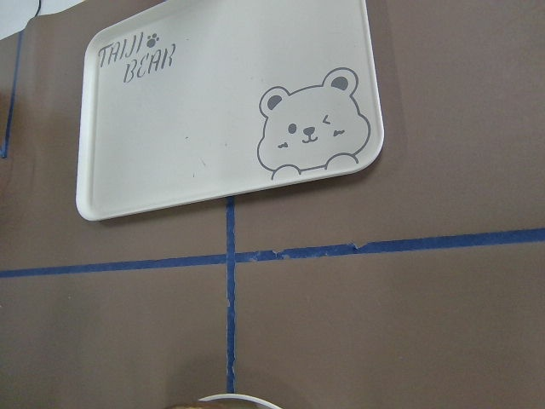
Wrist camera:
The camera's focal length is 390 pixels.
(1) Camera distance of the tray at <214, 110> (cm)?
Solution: 44.5
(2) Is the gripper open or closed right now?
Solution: I can't tell, because the gripper's jaws aren't clearly visible in this photo.
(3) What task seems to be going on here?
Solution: It isn't clear, though the empty tray on the taped surface may be waiting for something to be placed on it.
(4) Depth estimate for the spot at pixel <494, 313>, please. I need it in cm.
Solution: 29.7
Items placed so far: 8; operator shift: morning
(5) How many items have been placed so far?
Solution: 8 items
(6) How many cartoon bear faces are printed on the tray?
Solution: Just one
